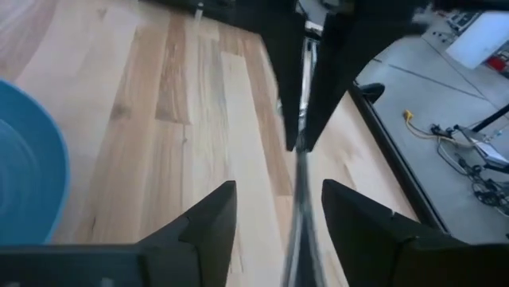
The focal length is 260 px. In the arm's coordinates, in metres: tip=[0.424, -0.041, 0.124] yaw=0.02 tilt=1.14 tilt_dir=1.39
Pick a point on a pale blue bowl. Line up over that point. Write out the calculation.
Pale blue bowl: pixel (34, 156)
Spot straight below the gripper: (195, 277)
Gap right in the image ~ -0.142 m
Gap up in the image ~ 0.067 m
Image right, in the arm's axes = (cos(yaw), sin(yaw)) = (cos(0.02), sin(0.02)) = (1.000, 0.020)
Image up, in the arm's axes = (-sin(yaw), cos(yaw)) = (-0.020, 1.000)
Move = gap right * image right + gap up * image up = -0.142 * (1.000, 0.020) + 0.067 * (-0.020, 1.000) = (-0.143, 0.064) m
Target = tip + move = (0.424, -0.041) + (-0.143, 0.064) = (0.281, 0.023) m
Length of the move = sqrt((-0.143)**2 + 0.064**2) = 0.157 m
Already lined up (within 0.02 m)? 0.157 >= 0.02, so no
